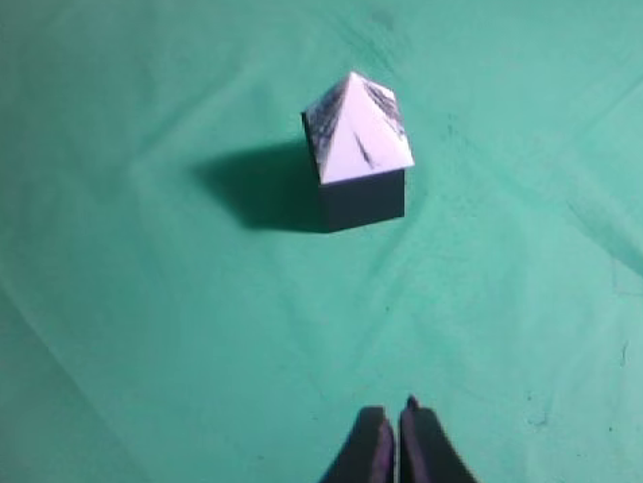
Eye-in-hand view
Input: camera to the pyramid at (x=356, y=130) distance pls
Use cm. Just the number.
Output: 40.4
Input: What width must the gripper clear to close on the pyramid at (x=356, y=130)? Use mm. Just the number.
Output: 59
